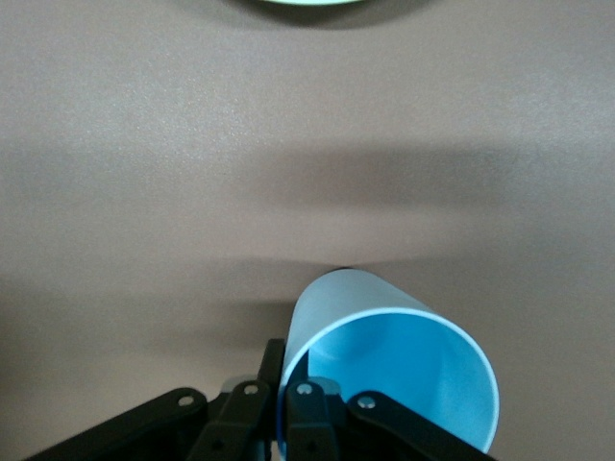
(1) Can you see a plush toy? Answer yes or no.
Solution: no
(2) Which lies at a shorter distance from the camera: point (x=528, y=420) or point (x=389, y=183)?
Solution: Closer: point (x=389, y=183)
(3) How far does the camera sit from point (x=377, y=263)? A rough figure will do.
Solution: Roughly 199 mm from the viewpoint.
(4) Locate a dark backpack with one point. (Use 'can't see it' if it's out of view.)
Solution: can't see it
